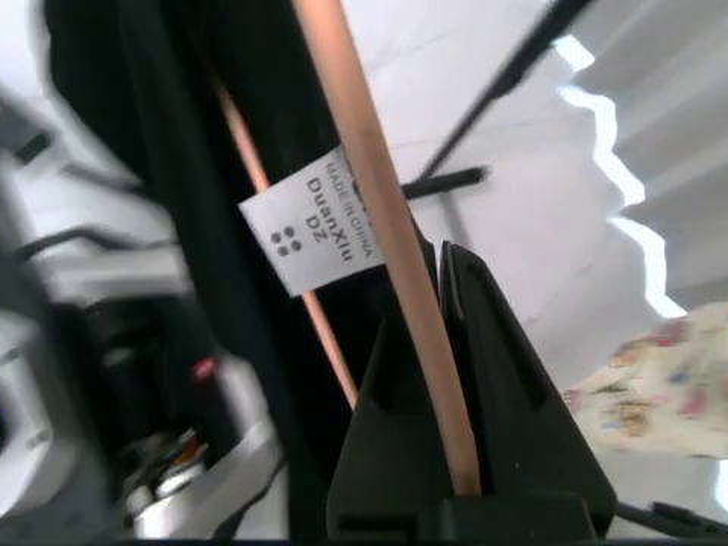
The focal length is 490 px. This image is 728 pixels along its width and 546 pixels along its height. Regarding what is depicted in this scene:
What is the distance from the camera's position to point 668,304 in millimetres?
1229

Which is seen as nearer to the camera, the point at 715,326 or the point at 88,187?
the point at 715,326

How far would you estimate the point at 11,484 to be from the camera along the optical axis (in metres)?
0.35

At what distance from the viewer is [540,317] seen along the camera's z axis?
4.001 feet

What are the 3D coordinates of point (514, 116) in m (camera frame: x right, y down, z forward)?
(0.407, -0.424, 1.310)

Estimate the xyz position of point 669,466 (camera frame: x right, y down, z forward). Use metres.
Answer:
(0.760, 0.482, 1.174)

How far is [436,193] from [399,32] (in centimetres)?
45.3

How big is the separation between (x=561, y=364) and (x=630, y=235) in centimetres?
41.3

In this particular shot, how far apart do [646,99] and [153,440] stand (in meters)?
1.30

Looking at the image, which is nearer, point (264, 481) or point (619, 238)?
point (264, 481)

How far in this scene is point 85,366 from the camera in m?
0.43

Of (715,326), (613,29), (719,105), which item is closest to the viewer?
(715,326)

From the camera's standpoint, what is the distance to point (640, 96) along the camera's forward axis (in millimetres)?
1183

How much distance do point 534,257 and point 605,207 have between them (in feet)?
0.87

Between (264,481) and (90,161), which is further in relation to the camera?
(90,161)

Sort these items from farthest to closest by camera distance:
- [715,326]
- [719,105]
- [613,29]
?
1. [613,29]
2. [719,105]
3. [715,326]

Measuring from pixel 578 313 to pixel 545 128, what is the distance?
1.666 feet

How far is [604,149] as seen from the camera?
132.3 cm

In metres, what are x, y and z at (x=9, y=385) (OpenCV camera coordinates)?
(-0.248, 0.079, 0.360)

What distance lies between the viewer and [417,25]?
1.31 metres

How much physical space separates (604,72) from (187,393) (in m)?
1.26

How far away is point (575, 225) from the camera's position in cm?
127.9

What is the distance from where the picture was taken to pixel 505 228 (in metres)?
1.25
